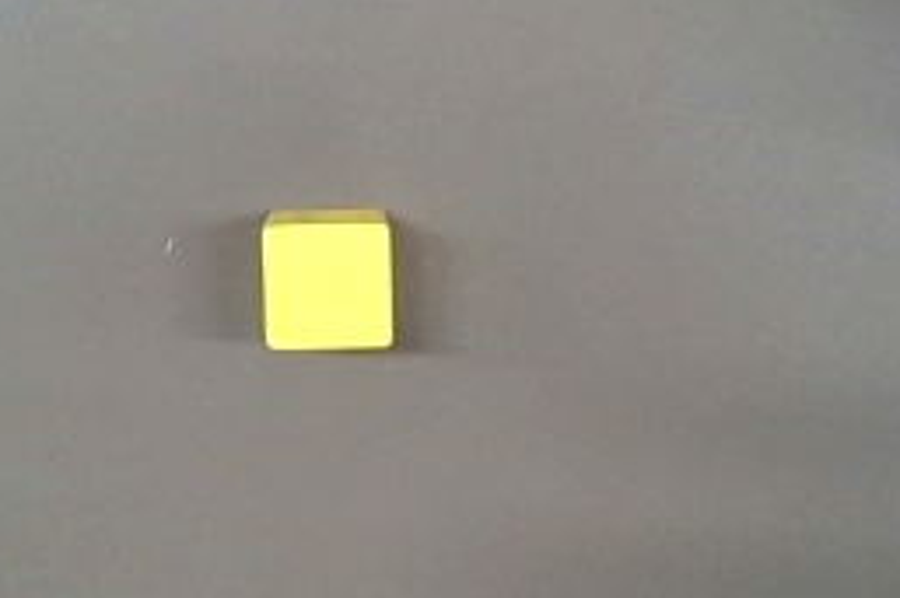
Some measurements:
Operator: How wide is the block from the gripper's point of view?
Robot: Around 5.0cm, I'd say.
